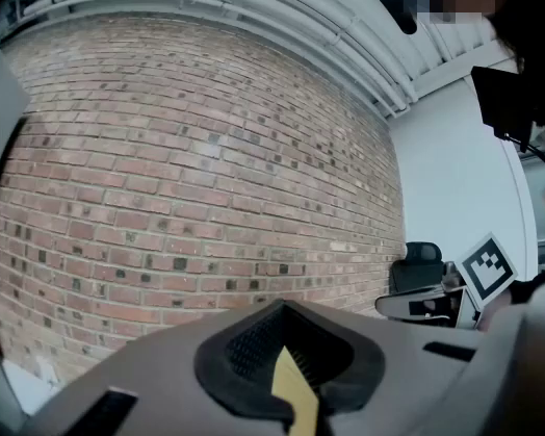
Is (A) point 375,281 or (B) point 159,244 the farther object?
(A) point 375,281

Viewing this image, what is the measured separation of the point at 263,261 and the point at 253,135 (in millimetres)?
527

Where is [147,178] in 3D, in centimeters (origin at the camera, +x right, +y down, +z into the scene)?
(-41.4, -13.4, 44.3)

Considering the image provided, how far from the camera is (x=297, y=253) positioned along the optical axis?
0.650 meters

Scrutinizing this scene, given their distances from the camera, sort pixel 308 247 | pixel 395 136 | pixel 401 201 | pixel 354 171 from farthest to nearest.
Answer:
pixel 395 136 → pixel 401 201 → pixel 354 171 → pixel 308 247

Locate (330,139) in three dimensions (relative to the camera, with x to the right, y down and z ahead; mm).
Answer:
(346, -482, 874)

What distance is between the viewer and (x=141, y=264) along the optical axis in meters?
0.400

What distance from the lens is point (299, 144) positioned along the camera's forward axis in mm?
751

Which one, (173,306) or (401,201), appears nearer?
(173,306)

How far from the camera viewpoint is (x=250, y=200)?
592 millimetres

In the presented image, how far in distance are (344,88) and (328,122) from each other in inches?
27.27

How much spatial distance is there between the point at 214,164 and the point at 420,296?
0.645m

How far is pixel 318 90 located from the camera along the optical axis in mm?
937

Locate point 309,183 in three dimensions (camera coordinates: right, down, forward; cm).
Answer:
(17.7, -16.8, 73.9)

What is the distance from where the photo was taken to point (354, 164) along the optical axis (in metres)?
0.951

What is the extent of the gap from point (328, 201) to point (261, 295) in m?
0.551

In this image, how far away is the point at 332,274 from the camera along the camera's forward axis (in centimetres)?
72.2

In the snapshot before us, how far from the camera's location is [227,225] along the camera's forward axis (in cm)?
54.1

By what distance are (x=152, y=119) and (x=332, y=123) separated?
99.4 centimetres

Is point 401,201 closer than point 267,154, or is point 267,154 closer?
point 267,154

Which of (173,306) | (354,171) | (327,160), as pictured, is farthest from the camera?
(354,171)

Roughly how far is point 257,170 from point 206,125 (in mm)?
274

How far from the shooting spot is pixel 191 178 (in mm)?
509
